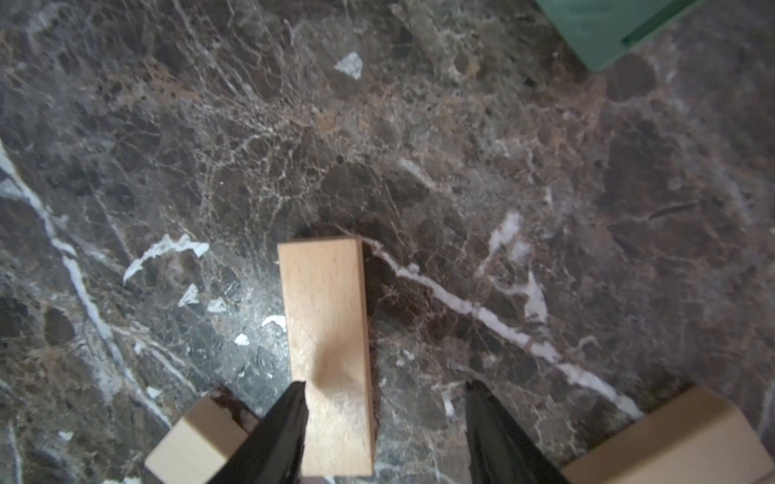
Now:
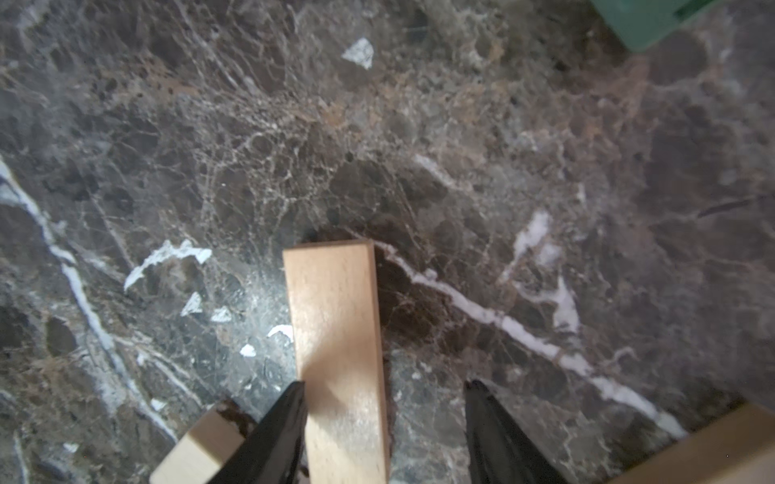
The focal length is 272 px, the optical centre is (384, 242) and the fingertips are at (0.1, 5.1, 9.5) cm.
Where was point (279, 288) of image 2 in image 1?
[272, 281]
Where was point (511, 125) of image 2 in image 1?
[486, 133]
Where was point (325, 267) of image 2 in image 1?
[317, 261]
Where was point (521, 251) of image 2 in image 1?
[495, 247]
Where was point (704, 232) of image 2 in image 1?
[655, 232]
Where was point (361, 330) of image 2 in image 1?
[349, 319]
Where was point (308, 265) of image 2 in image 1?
[301, 258]
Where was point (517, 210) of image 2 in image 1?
[491, 210]
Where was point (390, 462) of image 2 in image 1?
[375, 446]
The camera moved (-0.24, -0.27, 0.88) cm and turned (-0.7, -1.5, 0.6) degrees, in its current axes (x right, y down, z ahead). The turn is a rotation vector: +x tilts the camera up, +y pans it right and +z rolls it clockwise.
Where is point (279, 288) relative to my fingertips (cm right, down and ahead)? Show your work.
Same point in image 1: (272, 281)
Lens distortion: small
Without the rotation = (272, 281) rotated by (0.7, 1.5, -0.6) degrees = (281, 278)
Shift in y = 278 - 288 = -10 px
Pixels from centre = 278 - 242 = 36 px
Depth = (focal length · move down - pixels from centre · move ahead) / shift = (272 · (-0.27) - 36 · 0.88) / (-10) = (-73.44 - 31.68) / (-10) = -105.12 / (-10) = 10.5 cm
Right of the camera = (x - centre x) · depth / focal length = (279 - 384) · 10.5 / 272 = -4.1 cm
Down from the camera = (y - centre y) · depth / focal length = (288 - 242) · 10.5 / 272 = 1.8 cm
From the fingertips = (right, down, depth) - fingertips = (-4.1, 1.8, 10.5) - (0.1, 5.1, 9.5) = (-4.2, -3.3, 1.0) cm
Would the fingertips close on that exact spot? no
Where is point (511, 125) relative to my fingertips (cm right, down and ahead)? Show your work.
Same point in image 1: (486, 133)
Lens distortion: small
Without the rotation = (486, 133) rotated by (0.7, 1.5, -0.6) degrees = (494, 127)
Shift in x = 494 - 511 = -17 px
Pixels from centre = 494 - 384 = 110 px
Depth = (focal length · move right - pixels from centre · move ahead) / shift = (272 · (-0.24) - 110 · 0.88) / (-17) = (-65.28 - 96.8) / (-17) = -162.08 / (-17) = 9.5 cm
Right of the camera ≈ 4.4 cm
Down from the camera ≈ -3.8 cm
From the fingertips = (right, down, depth) - fingertips = (4.4, -3.8, 9.5) - (0.1, 5.1, 9.5) = (4.3, -8.9, 0.0) cm
Would the fingertips close on that exact spot? no
